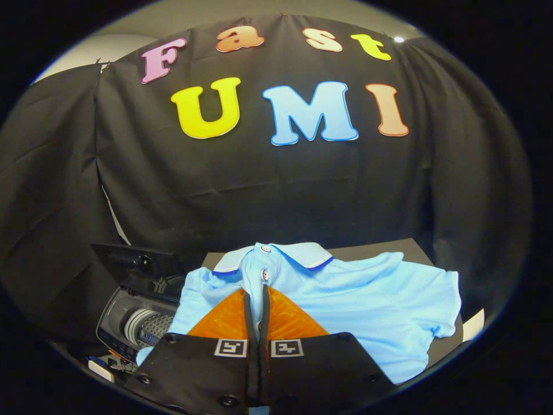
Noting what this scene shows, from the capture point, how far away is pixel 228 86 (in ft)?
2.045

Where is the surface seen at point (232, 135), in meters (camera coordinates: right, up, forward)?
(-0.179, 0.349, 0.726)

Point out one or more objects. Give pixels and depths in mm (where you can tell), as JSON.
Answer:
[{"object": "light blue polo shirt", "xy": [348, 300]}, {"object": "small grey top-loading washing machine", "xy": [140, 323], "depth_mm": 409}, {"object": "dark flat counter", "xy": [382, 246]}]

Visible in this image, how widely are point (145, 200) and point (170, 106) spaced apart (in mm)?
537

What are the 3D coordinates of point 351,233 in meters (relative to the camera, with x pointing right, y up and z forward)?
(0.363, -0.138, 0.857)

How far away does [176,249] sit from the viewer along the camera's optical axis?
89.6 centimetres

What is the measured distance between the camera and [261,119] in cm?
69.1

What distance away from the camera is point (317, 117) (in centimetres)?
65.3

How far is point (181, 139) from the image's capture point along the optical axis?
2.345ft

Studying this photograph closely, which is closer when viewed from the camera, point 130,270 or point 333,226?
point 130,270

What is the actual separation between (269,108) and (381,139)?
0.483m

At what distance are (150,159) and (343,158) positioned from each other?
85.4 cm

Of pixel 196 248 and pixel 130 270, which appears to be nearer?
pixel 130 270

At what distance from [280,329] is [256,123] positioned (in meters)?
0.782

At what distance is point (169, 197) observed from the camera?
79.7 centimetres

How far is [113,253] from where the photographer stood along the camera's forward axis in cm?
33.7

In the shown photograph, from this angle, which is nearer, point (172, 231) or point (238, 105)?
point (238, 105)

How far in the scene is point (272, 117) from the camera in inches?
26.85
